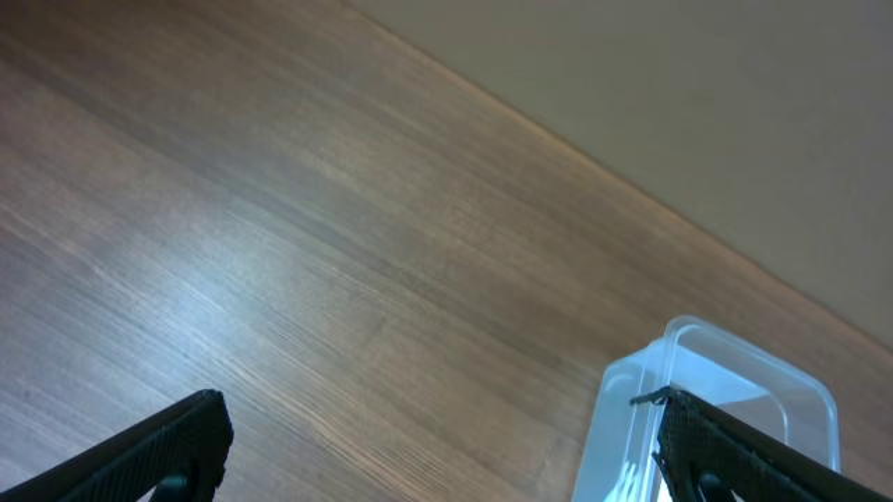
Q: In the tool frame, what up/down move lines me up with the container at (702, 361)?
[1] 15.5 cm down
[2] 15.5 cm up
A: [1] 15.5 cm down
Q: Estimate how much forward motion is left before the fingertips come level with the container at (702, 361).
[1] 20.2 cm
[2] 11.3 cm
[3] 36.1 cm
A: [1] 20.2 cm
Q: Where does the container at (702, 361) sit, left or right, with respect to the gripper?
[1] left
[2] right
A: [2] right
